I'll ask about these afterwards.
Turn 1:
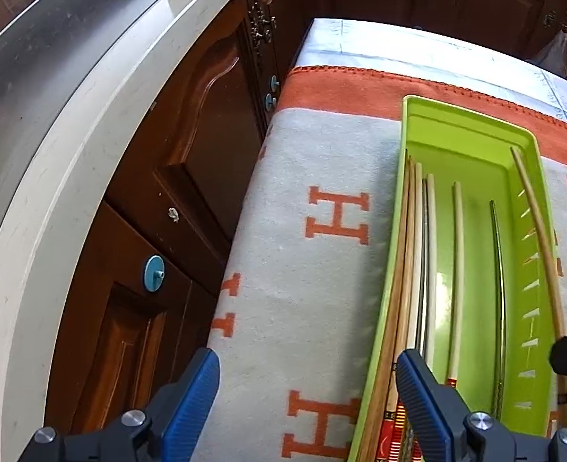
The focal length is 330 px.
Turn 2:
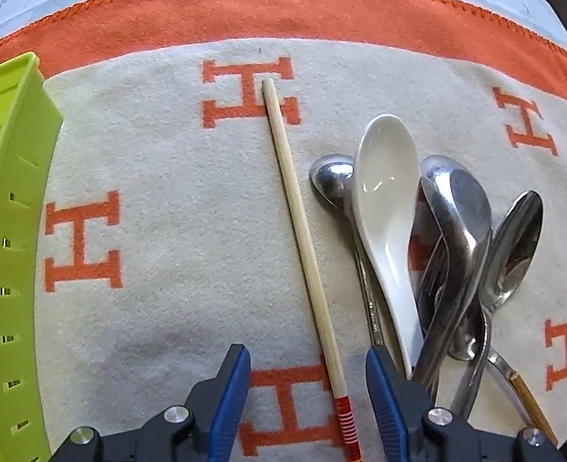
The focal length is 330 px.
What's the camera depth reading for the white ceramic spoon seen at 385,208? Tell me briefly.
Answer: That's 13.3 cm.
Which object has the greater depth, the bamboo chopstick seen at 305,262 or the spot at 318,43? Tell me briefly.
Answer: The spot at 318,43 is the more distant one.
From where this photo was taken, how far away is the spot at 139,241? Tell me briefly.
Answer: Looks like 13.5 cm.
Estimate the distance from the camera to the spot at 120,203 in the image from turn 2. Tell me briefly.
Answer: Estimated at 13.8 cm.
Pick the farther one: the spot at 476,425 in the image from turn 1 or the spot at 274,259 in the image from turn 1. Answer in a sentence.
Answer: The farther one is the spot at 274,259 in the image from turn 1.
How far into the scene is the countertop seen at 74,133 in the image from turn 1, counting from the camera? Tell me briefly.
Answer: Close to 18.5 cm.
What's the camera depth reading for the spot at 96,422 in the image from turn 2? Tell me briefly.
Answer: 11.6 cm from the camera.
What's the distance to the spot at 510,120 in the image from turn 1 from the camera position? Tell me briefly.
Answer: Around 27.6 cm.
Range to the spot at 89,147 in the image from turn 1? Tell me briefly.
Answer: It's 18.1 cm away.
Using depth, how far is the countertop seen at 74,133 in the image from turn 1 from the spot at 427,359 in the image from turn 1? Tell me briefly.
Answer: I get 28.0 cm.
